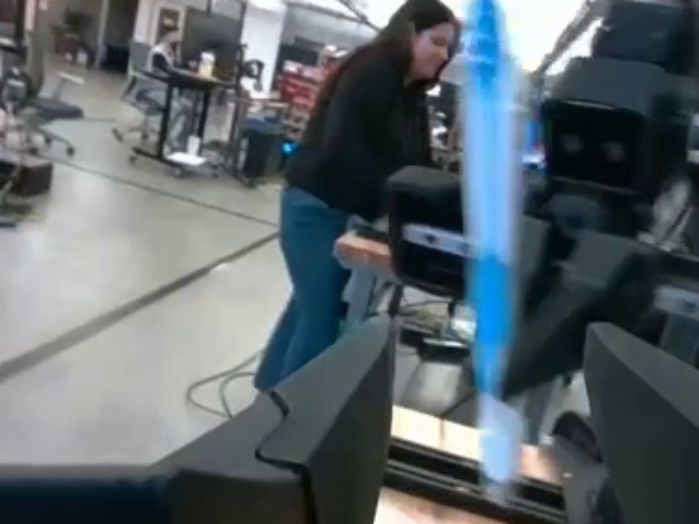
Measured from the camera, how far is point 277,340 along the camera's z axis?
2273mm

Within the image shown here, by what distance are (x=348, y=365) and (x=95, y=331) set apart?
294.6 centimetres

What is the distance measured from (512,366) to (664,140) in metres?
0.114

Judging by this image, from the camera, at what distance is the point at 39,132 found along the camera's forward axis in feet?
17.491

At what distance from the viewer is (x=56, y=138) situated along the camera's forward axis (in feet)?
18.735

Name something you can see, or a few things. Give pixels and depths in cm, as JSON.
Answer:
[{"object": "brush", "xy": [487, 231], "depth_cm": 16.5}]

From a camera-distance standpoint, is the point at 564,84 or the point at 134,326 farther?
the point at 134,326

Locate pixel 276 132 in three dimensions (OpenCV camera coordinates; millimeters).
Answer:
(-660, -1203, 5739)

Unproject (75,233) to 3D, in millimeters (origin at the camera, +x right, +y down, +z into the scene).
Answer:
(-1646, -178, 3927)

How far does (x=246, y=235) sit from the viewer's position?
4.654 meters

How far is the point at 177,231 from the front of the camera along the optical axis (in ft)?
14.359

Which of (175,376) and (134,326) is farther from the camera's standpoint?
(134,326)

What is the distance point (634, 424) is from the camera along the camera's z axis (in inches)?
3.15

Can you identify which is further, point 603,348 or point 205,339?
point 205,339

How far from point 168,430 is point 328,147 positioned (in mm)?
1175

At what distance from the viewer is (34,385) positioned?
2.333 m

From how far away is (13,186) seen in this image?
424.6 cm

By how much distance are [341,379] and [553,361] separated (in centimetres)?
14.6
